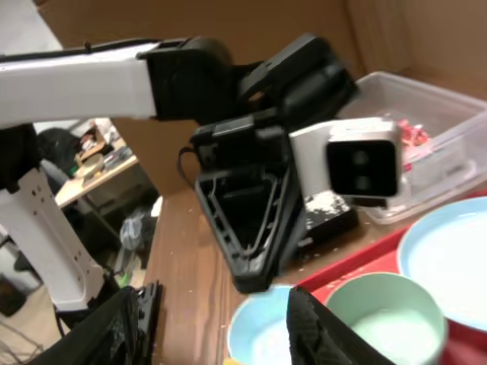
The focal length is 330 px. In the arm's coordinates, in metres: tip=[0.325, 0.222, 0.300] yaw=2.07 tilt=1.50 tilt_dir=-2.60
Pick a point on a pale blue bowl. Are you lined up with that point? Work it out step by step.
Pale blue bowl: pixel (260, 314)
Where the gripper would land if lowered vertically: below the image
Gap right in the image: about -0.090 m
Gap up in the image: about 0.234 m
Image right, in the arm's axes = (cos(yaw), sin(yaw)) = (cos(2.07), sin(2.07)) = (-0.479, 0.878)
Image up, in the arm's axes = (-sin(yaw), cos(yaw)) = (-0.878, -0.479)
Move = gap right * image right + gap up * image up = -0.090 * (-0.479, 0.878) + 0.234 * (-0.878, -0.479) = (-0.162, -0.191) m
Target = tip + move = (0.325, 0.222) + (-0.162, -0.191) = (0.163, 0.031) m
Length of the move = sqrt((-0.162)^2 + (-0.191)^2) = 0.250 m
Lined up (within 0.02 m)? 0.250 >= 0.02, so no
